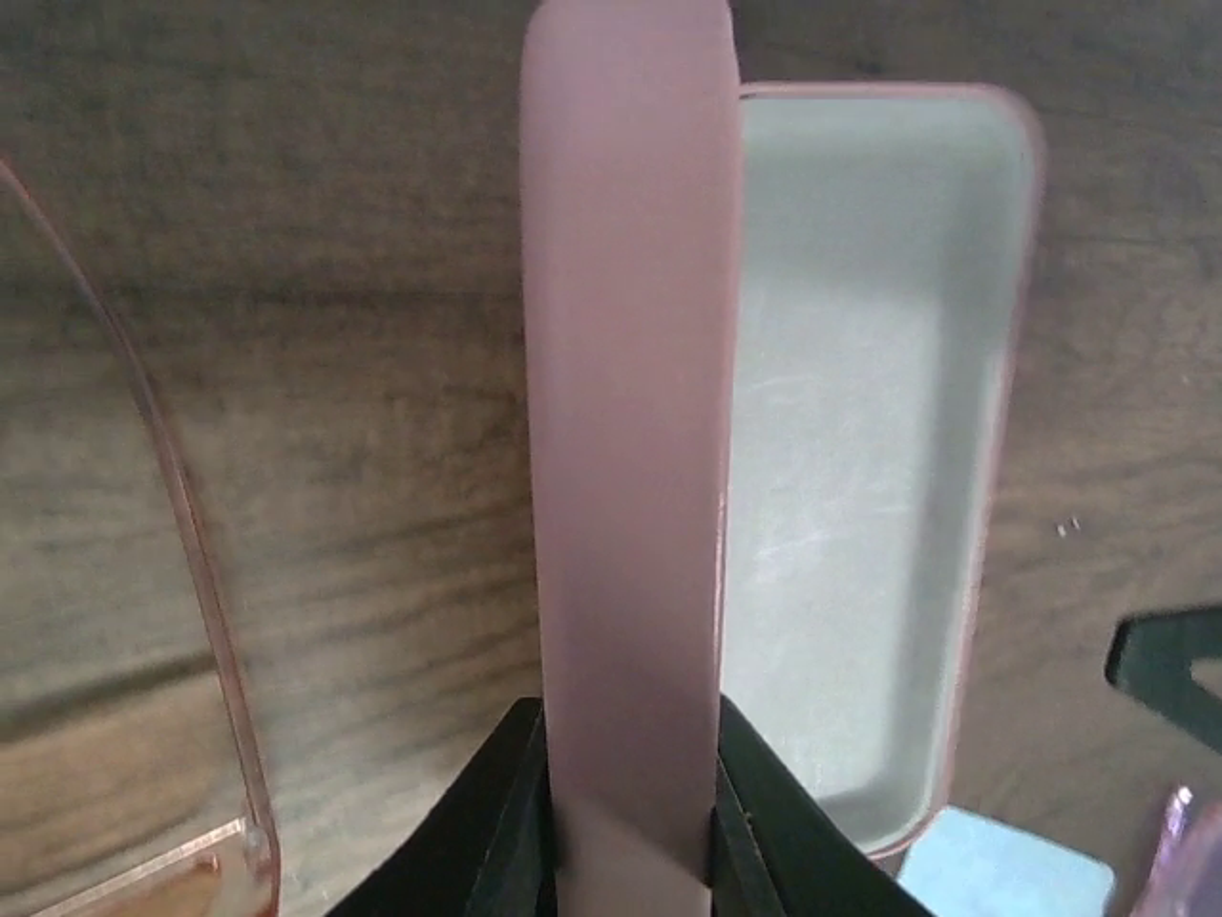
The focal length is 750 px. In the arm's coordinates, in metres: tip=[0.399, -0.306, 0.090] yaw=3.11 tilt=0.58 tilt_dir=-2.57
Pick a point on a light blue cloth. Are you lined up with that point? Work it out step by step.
Light blue cloth: pixel (974, 868)
Spot straight below the gripper: (452, 587)
Offset right in the picture ≈ 0.188 m
Offset up in the picture ≈ -0.133 m
Picture right, in the arm's axes = (cos(yaw), sin(yaw)) = (cos(3.11), sin(3.11)) = (-1.000, 0.032)
Picture up, in the arm's axes = (-sin(yaw), cos(yaw)) = (-0.032, -1.000)
Move = offset right * picture right + offset up * picture up = 0.188 * (-1.000, 0.032) + (-0.133) * (-0.032, -1.000) = (-0.184, 0.139) m
New position = tip + move = (0.399, -0.306) + (-0.184, 0.139) = (0.215, -0.167) m
Length of the move = sqrt((-0.184)^2 + 0.139^2) = 0.231 m
Lined up (within 0.02 m)? 0.231 >= 0.02, so no
